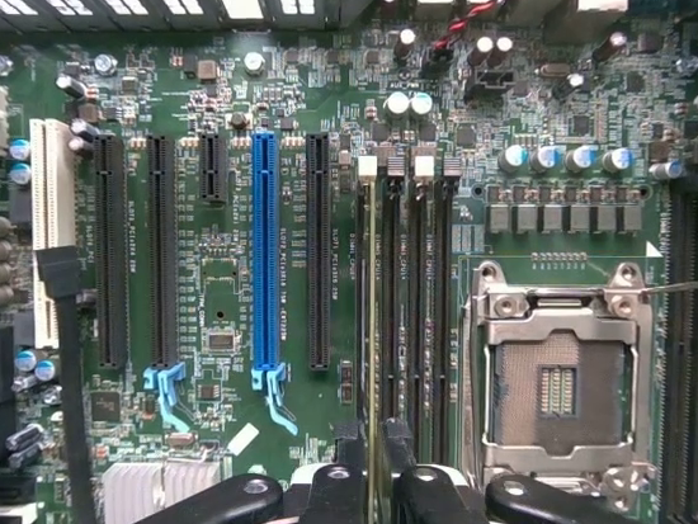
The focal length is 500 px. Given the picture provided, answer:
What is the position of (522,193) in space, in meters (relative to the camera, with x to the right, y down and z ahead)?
(0.068, -0.027, 0.199)

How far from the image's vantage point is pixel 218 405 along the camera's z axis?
0.655ft

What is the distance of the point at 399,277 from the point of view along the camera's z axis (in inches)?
7.77

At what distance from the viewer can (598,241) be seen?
0.201m

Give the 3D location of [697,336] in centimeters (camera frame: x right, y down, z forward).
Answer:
(13.9, 3.0, 20.0)

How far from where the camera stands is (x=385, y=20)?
0.641ft

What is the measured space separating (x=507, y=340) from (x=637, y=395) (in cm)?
5.9

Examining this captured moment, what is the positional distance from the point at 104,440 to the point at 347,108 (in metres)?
0.166

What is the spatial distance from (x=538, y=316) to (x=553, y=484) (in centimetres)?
6.8

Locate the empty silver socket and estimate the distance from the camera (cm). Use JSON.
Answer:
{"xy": [560, 376], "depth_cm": 20.0}

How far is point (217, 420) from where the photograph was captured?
20.0 cm

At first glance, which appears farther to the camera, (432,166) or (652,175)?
(652,175)

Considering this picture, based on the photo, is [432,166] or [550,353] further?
[550,353]

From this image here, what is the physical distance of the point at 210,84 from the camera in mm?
195

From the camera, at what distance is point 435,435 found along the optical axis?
7.82 inches

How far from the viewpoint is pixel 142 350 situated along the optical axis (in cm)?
19.8

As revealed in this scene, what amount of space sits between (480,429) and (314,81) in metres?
0.153

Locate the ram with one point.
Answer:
(371, 336)

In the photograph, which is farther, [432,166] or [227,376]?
[227,376]
